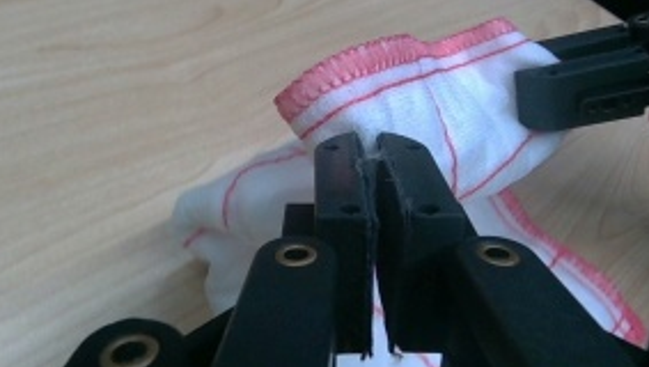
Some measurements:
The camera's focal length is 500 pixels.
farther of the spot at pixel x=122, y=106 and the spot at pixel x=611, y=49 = The spot at pixel x=122, y=106
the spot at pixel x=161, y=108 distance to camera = 223 millimetres
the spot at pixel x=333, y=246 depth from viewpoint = 80 millimetres
